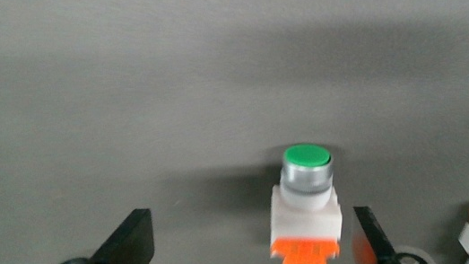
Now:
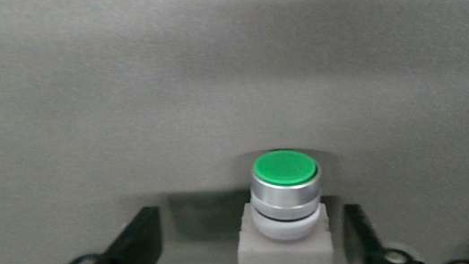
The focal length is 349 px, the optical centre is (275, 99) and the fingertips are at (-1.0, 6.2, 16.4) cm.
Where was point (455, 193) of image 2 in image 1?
[433, 180]
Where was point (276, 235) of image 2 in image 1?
[299, 205]
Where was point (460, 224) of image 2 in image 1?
[436, 204]
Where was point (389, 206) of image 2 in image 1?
[383, 189]
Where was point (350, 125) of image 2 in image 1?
[355, 126]
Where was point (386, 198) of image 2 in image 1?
[381, 183]
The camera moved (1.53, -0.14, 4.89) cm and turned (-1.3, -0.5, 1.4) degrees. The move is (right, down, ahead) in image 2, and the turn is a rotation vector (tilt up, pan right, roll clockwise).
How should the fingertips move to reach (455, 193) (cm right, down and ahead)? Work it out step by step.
Match in image 1: (433, 180)
Lens distortion: small
Without the rotation = (433, 180) rotated by (1.3, 0.5, -1.4) degrees = (438, 168)
Shift in y = 168 - 193 = -25 px
Pixels from centre = 168 - 99 = 69 px
Depth = (focal length * move down - pixels from centre * move ahead) / shift = (349 * (-0.14) - 69 * 4.89) / (-25) = (-48.86 - 337.41) / (-25) = -386.27 / (-25) = 15.5 cm
Right of the camera = (x - centre x) * depth / focal length = (455 - 275) * 15.5 / 349 = 8.0 cm
Down from the camera = (y - centre y) * depth / focal length = (193 - 99) * 15.5 / 349 = 4.2 cm
Offset = (right, down, depth) - fingertips = (8.0, 4.2, 15.5) - (-1.0, 6.2, 16.4) = (9.0, -2.0, -0.9) cm
Between the fingers? no
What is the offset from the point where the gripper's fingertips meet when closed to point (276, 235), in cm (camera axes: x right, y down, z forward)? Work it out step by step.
Match in image 1: (299, 205)
Lens distortion: small
Without the rotation = (299, 205) rotated by (1.3, 0.5, -1.4) degrees = (304, 196)
Shift in y = 196 - 235 = -39 px
Pixels from centre = 196 - 99 = 97 px
Depth = (focal length * move down - pixels from centre * move ahead) / shift = (349 * (-0.14) - 97 * 4.89) / (-39) = (-48.86 - 474.33) / (-39) = -523.19 / (-39) = 13.4 cm
Right of the camera = (x - centre x) * depth / focal length = (276 - 275) * 13.4 / 349 = 0.0 cm
Down from the camera = (y - centre y) * depth / focal length = (235 - 99) * 13.4 / 349 = 5.2 cm
Offset = (right, down, depth) - fingertips = (0.0, 5.2, 13.4) - (-1.0, 6.2, 16.4) = (1.0, -1.0, -3.0) cm
Between the fingers? maybe
